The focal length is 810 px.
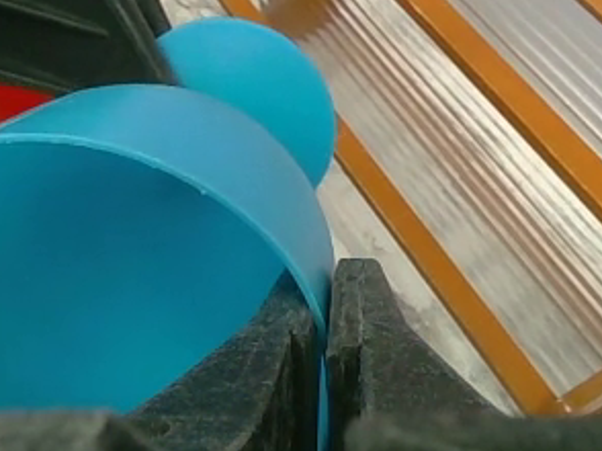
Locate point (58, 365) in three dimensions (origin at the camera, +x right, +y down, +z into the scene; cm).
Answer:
(-5.2, 3.0, 18.2)

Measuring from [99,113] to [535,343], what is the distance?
54.5cm

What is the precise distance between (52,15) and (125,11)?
0.023 metres

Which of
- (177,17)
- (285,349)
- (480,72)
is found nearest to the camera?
(285,349)

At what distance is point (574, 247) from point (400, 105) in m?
0.214

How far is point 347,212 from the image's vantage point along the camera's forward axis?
70.9 centimetres

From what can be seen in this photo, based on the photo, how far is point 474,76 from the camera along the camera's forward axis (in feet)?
1.326

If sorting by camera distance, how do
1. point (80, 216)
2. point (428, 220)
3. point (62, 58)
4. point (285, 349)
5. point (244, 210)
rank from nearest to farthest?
point (285, 349), point (244, 210), point (80, 216), point (62, 58), point (428, 220)

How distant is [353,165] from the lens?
0.539m

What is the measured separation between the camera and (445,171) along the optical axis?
720 millimetres

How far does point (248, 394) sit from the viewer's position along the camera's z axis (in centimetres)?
8.7

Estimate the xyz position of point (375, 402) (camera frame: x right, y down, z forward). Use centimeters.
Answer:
(0.8, 1.8, 8.2)

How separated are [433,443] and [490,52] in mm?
399

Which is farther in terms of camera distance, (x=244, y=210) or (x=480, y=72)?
(x=480, y=72)

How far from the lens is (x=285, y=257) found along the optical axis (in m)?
0.121

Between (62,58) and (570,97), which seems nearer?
(62,58)

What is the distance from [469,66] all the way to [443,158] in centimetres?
32.7

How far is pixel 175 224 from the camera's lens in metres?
0.194

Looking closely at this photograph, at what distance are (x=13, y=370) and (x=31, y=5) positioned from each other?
13.3 centimetres

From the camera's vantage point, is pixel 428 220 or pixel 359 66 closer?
pixel 428 220

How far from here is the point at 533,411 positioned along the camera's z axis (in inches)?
17.32

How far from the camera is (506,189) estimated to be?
2.304 feet

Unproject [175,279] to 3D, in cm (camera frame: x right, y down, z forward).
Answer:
(-2.9, 1.2, 19.4)
